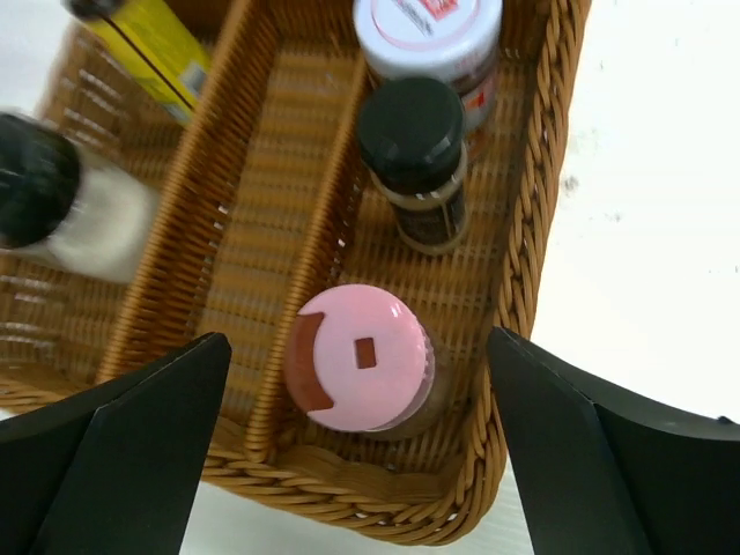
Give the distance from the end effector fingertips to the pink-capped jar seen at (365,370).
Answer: 1.8 cm
